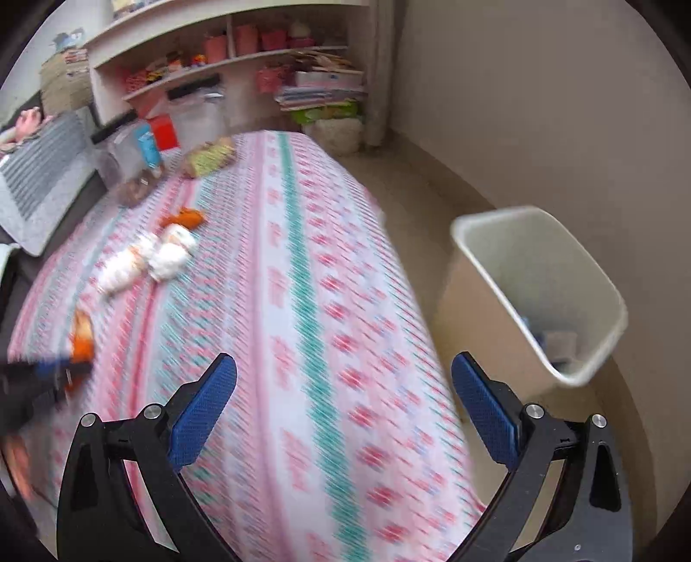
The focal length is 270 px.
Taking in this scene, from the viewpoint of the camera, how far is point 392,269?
0.242 metres

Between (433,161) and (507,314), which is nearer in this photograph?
(507,314)

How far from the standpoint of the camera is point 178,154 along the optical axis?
0.439 metres

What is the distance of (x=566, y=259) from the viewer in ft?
0.968

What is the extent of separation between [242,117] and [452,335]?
50.33 inches

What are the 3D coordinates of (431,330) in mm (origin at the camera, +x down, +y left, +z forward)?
(74, -132, 391)

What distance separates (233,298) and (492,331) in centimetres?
25.2

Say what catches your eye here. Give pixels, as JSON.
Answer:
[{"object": "plain beige wall", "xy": [539, 98]}]

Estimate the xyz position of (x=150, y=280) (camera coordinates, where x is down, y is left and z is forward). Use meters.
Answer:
(-0.002, 0.210, 0.231)

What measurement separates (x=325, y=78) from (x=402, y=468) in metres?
1.017

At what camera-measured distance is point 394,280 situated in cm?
23.3

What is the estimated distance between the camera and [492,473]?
0.308 meters

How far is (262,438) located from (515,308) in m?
0.451

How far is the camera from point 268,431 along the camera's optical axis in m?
0.150

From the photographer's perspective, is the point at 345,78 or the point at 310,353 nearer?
the point at 310,353

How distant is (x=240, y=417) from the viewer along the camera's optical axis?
15.5cm

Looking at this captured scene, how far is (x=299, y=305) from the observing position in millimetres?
214

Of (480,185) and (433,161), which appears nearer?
(480,185)
